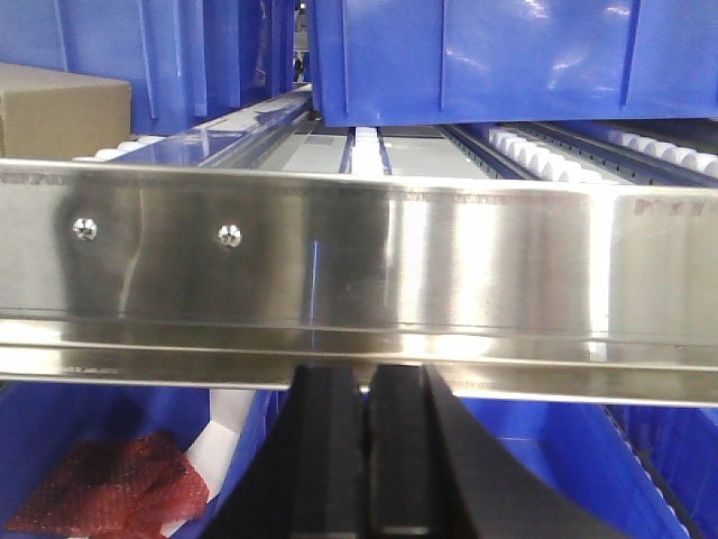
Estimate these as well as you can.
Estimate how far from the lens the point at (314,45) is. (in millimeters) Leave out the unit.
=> 542
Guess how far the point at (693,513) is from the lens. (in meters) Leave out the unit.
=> 0.721
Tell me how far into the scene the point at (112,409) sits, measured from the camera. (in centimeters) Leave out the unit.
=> 88.5
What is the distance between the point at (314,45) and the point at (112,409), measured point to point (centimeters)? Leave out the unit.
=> 66.4
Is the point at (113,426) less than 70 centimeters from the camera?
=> No.
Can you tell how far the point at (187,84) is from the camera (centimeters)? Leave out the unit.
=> 45.3
